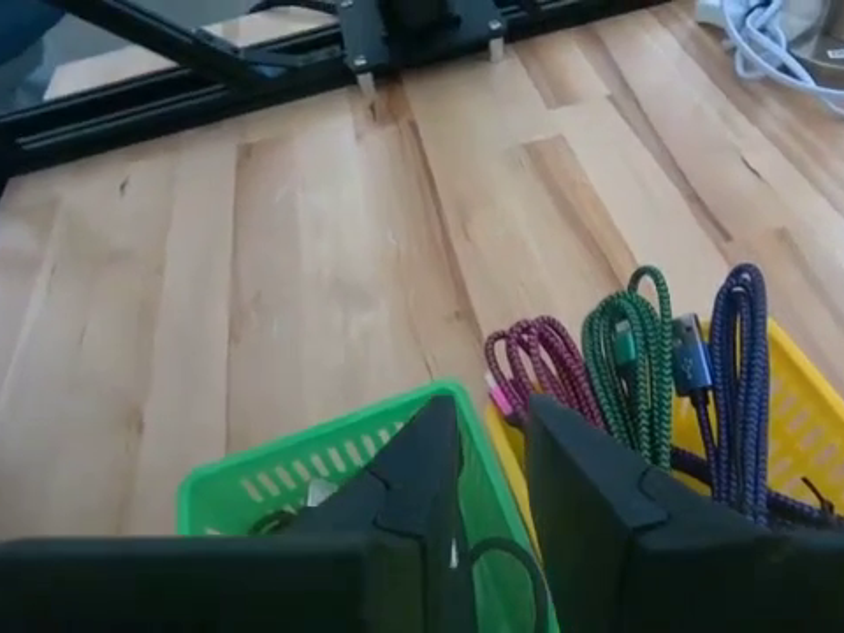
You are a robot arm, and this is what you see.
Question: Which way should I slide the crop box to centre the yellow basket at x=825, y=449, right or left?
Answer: right

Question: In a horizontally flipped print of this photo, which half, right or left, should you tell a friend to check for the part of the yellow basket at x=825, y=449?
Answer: left

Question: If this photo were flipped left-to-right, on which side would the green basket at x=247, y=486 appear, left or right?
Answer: right

